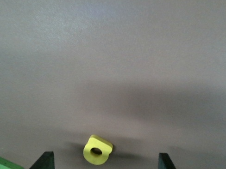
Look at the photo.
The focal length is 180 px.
From the yellow looped letter at (97, 150) to the surface at (15, 118) it is 3.4 inches.
Comparing the surface at (215, 14) with the yellow looped letter at (97, 150), the nearer to the camera is the surface at (215, 14).
From where the picture was taken, the surface at (42, 166) is about 5.0 inches away.
Seen from the camera, the surface at (54, 47) lies at a depth of 6.6 inches.
